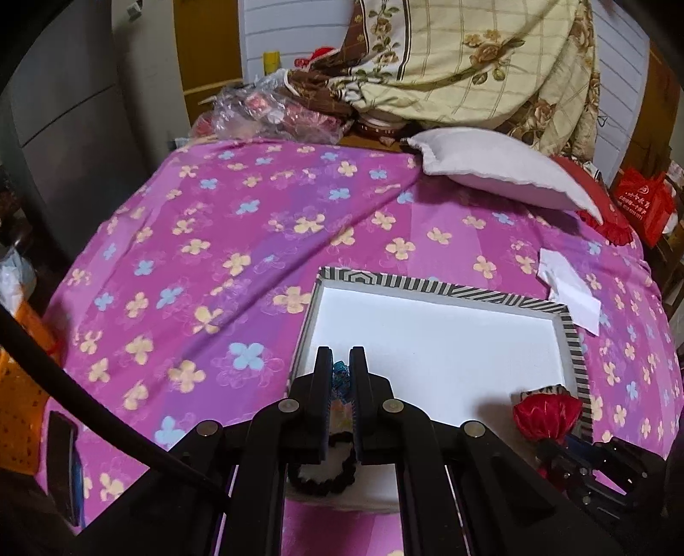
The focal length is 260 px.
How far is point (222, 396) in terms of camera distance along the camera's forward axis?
0.227 m

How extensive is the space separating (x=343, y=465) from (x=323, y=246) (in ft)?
0.859

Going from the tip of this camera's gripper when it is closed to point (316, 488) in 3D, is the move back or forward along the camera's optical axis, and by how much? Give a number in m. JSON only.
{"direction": "forward", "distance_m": 0.042}

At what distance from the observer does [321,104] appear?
0.607m

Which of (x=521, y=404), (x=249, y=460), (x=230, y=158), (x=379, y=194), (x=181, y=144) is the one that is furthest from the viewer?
(x=181, y=144)

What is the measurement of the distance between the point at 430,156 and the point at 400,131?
0.361 meters

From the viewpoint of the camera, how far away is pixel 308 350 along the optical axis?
0.842 feet

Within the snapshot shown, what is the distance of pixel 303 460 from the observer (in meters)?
0.067

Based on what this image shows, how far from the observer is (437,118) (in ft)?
1.900

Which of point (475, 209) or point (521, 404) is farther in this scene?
point (475, 209)

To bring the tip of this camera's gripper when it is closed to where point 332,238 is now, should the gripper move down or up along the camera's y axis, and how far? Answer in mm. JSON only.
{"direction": "up", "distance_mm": 100}

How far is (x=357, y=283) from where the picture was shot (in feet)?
0.963

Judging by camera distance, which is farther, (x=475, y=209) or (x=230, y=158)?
(x=230, y=158)

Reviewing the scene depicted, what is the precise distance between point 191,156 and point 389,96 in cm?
54.5

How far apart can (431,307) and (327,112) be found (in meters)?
0.630

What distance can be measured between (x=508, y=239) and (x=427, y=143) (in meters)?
0.250

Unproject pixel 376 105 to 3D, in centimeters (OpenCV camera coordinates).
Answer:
(9.3, -49.4, 58.9)

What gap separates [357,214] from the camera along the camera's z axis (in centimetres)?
37.6

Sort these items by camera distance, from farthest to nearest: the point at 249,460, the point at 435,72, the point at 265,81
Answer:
the point at 265,81
the point at 435,72
the point at 249,460

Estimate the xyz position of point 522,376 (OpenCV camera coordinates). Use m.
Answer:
(0.208, 0.103, 0.240)

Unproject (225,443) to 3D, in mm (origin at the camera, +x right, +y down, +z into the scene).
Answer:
(-36, 48, 64)

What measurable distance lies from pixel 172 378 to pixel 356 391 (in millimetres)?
243

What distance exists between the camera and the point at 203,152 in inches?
20.82

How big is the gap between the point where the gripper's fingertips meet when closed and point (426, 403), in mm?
149

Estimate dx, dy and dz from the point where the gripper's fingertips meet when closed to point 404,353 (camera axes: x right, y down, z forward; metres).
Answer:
(0.064, 0.034, 0.129)

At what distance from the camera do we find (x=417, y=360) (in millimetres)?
256

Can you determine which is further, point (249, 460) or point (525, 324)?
point (525, 324)
